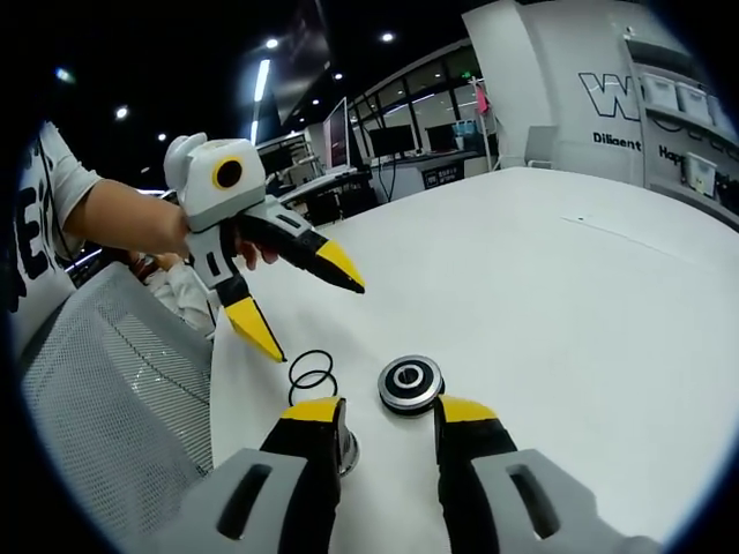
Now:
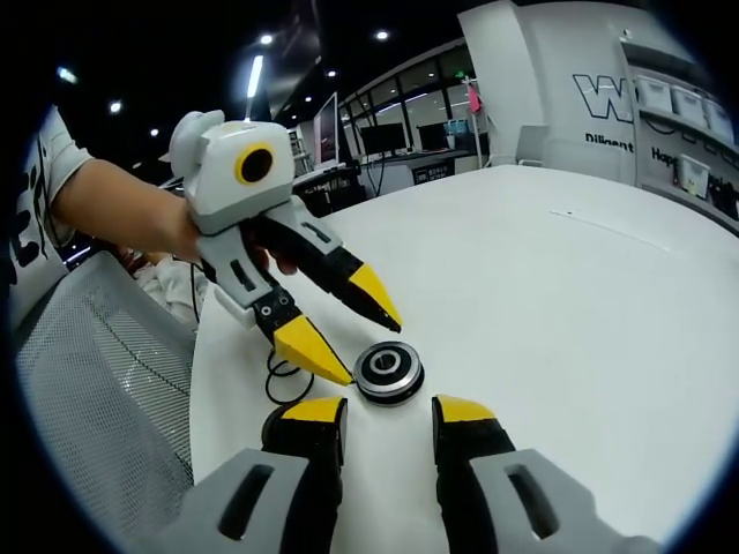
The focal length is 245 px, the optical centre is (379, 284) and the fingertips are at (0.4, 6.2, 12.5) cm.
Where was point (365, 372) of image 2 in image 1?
[388, 385]
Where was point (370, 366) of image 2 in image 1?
[393, 380]
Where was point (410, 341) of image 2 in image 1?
[429, 353]
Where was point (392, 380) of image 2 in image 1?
[414, 394]
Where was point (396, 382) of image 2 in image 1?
[419, 396]
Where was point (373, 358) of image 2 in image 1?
[396, 372]
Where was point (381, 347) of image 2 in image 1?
[404, 362]
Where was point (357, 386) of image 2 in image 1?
[381, 398]
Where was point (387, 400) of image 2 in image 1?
[409, 412]
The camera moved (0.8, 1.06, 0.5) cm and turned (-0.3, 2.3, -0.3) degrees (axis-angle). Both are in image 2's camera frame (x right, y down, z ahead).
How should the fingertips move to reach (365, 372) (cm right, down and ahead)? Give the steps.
In image 1: (388, 385)
Lens distortion: small
Without the rotation = (388, 385) rotated by (0.3, -2.3, 0.3) degrees = (378, 383)
Shift in x = 378 - 365 = 13 px
Pixels from centre = 378 - 379 = -1 px
Depth = (focal length * move right - pixels from centre * move ahead) / shift = (245 * 0.8 - (-1) * 0.5) / 13 = (196 - (-0.5)) / 13 = 196.5 / 13 = 15.1 cm
Right of the camera: about -0.9 cm
Down from the camera: about 5.7 cm
Offset = (right, down, depth) - fingertips = (-0.9, 5.7, 15.1) - (0.4, 6.2, 12.5) = (-1.3, -0.5, 2.6) cm
Between the fingers? no
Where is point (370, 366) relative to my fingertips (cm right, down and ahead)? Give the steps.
In image 1: (393, 380)
Lens distortion: too large to triangulate
Depth: about 14.8 cm
Right of the camera: about -0.6 cm
Down from the camera: about 5.2 cm
Offset = (right, down, depth) - fingertips = (-0.6, 5.2, 14.8) - (0.4, 6.2, 12.5) = (-1.0, -1.0, 2.3) cm
Between the fingers? no
